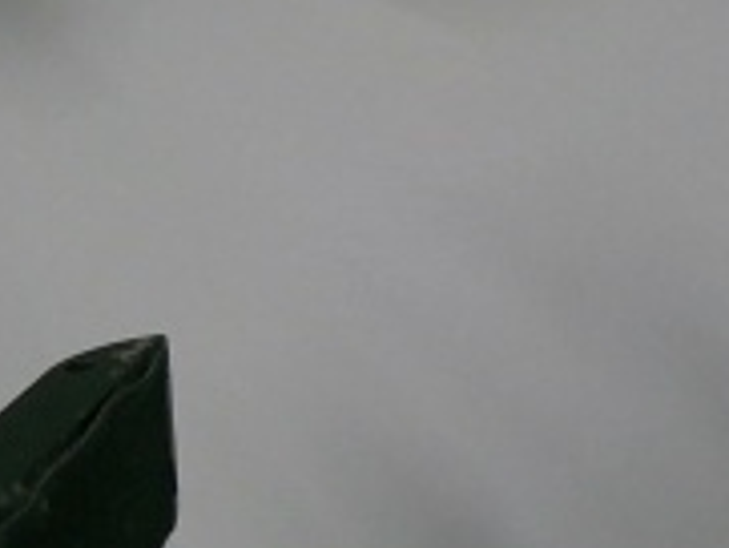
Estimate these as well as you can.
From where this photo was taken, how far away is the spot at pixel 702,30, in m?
About 0.237 metres.
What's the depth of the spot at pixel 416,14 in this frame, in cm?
27.0 centimetres.
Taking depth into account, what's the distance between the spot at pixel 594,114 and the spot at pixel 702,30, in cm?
It's about 4.2 centimetres.
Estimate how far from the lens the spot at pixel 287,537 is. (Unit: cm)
17.6 centimetres.
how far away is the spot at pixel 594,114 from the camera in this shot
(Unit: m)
0.228 metres, roughly.
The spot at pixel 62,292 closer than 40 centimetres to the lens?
Yes.
